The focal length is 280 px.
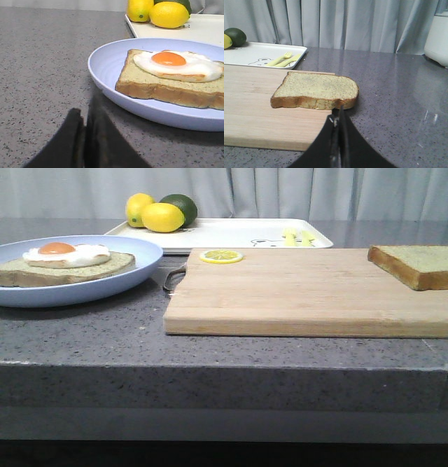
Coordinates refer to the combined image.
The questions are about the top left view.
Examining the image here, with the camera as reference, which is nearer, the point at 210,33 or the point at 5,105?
the point at 5,105

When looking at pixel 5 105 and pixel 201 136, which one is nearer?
pixel 201 136

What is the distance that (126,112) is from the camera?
0.30 meters

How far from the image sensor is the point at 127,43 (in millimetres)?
418

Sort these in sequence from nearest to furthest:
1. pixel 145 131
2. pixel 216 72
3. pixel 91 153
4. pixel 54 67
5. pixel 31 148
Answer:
pixel 91 153 < pixel 31 148 < pixel 145 131 < pixel 216 72 < pixel 54 67

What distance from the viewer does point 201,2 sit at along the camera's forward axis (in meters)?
0.77

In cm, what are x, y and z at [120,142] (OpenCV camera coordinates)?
(0.3, 1.9, 9.4)

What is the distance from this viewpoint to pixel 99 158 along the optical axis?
0.09 m

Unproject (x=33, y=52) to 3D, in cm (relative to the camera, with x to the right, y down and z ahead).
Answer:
(-12.5, -5.0, 43.9)

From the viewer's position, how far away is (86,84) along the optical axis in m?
0.35

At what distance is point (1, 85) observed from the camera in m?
0.33

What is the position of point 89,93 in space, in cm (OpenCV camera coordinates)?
(-2.7, 1.1, 32.9)

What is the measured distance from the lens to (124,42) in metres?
0.42

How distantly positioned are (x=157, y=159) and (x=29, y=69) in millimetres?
220

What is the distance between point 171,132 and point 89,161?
0.597 ft

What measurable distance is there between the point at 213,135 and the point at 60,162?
22.6 centimetres

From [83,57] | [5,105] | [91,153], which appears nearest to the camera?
[91,153]

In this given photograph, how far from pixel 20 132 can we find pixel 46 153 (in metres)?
0.18

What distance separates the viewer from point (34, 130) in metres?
0.26

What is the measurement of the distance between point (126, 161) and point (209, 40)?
0.52 metres

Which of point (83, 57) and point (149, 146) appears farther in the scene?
point (83, 57)

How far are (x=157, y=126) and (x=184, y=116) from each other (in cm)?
4.0

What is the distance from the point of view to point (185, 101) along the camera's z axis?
304 millimetres
